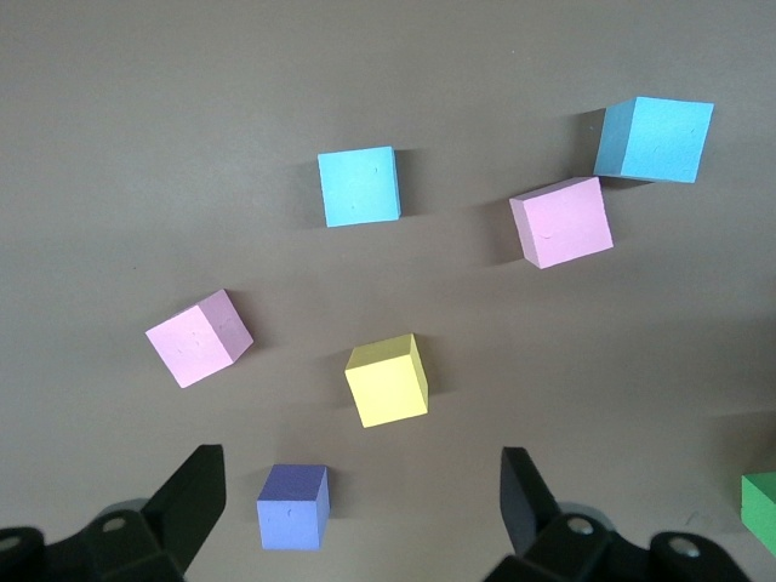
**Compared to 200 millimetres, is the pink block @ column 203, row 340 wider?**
No

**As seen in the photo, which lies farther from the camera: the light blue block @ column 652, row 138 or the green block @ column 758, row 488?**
The green block

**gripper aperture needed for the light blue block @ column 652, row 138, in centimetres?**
7.8 centimetres

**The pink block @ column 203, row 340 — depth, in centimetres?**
42.8 centimetres

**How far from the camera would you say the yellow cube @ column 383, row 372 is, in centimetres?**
42.4 centimetres

